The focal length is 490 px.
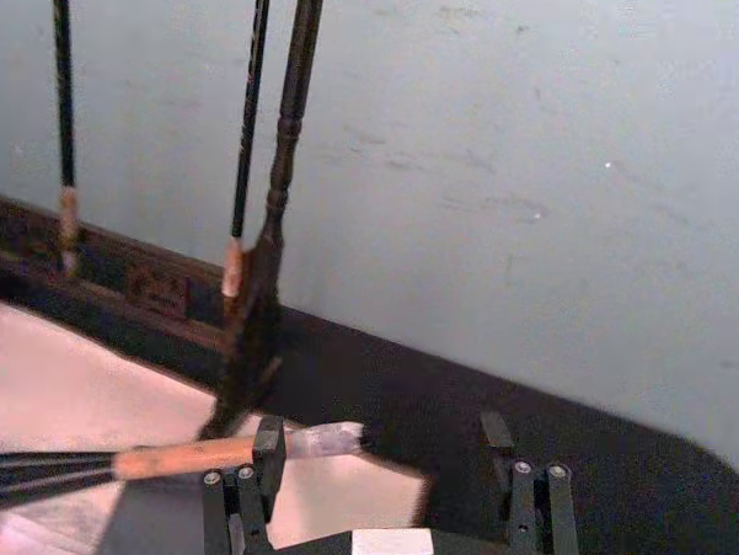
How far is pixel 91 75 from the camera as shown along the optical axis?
1.536 ft

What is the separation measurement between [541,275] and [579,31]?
187mm

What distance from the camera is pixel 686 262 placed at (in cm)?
38.0

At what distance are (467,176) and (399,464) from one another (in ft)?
0.761

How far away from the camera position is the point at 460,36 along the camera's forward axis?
36.6 cm

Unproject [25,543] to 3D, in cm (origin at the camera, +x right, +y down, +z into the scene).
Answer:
(-17.0, 13.1, 23.3)

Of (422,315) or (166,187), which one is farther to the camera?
(166,187)

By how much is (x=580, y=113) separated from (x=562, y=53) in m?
0.046

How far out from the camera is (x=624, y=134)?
1.183 ft

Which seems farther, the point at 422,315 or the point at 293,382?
the point at 422,315

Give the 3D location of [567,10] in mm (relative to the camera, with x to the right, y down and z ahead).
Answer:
(140, -189, 342)

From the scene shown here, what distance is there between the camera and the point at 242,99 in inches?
17.03

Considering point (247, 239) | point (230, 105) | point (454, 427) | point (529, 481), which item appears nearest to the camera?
point (529, 481)

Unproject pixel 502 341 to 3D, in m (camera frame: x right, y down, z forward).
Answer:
(0.122, 0.059, 0.447)

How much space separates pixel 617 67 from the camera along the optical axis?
0.346m

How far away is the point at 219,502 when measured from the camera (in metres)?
0.127

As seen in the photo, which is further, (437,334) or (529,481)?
(437,334)

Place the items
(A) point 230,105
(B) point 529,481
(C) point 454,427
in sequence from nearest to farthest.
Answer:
(B) point 529,481
(C) point 454,427
(A) point 230,105

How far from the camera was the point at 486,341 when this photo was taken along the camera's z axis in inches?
17.75

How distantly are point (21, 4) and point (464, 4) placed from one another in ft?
1.400

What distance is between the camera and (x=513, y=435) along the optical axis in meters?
0.382

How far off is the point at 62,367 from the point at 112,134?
257 mm

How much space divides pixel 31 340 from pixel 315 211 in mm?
253
